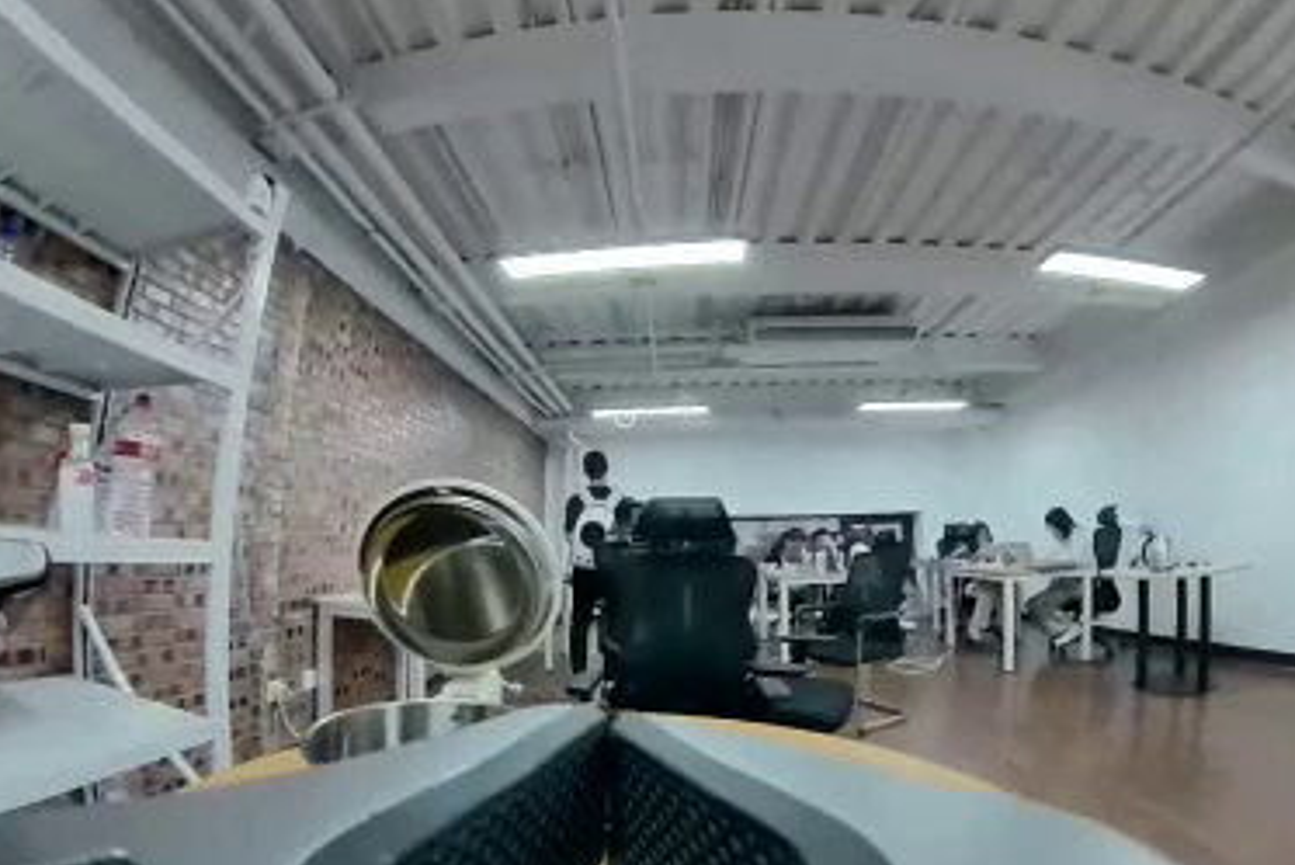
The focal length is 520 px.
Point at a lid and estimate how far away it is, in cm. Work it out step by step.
Pixel: (449, 581)
Edges: (362, 578), (557, 578)
Apparent span = 557 - 362 = 195 px
Actual span: about 11.5 cm
Depth = focal length * actual span / apparent span = 520 * 11.5 / 195 = 30.7 cm
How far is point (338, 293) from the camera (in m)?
2.323
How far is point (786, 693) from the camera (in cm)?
132.5
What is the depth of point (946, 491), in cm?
439.9
